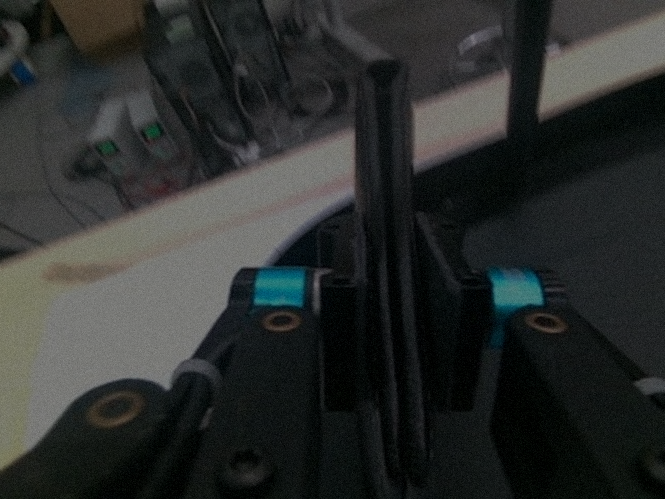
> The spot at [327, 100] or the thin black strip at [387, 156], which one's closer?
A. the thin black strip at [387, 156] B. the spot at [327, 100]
A.
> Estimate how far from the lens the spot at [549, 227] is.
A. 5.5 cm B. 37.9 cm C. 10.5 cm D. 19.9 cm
D.
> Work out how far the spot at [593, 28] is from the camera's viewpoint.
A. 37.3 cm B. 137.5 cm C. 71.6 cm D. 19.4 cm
B.
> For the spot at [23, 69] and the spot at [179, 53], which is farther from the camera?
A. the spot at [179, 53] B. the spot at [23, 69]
B.
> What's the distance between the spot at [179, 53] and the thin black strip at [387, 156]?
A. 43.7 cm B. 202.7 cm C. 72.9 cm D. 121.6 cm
D.
